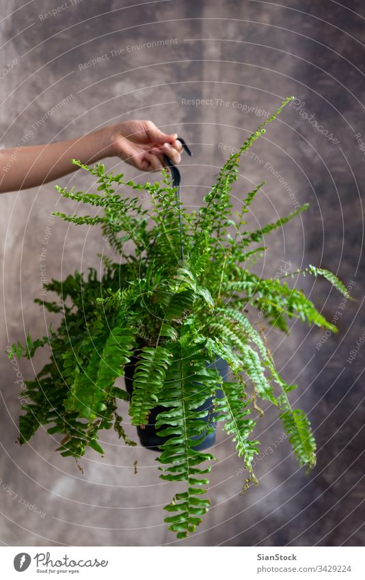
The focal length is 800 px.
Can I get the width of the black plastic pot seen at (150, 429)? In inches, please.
~5.3 inches
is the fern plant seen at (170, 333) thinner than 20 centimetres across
no
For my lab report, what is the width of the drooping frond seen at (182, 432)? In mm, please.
~65 millimetres
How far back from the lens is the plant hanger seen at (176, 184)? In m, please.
~1.267 metres
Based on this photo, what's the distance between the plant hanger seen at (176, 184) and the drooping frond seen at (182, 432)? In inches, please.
~16.1 inches
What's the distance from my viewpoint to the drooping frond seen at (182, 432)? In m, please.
~1.071 metres
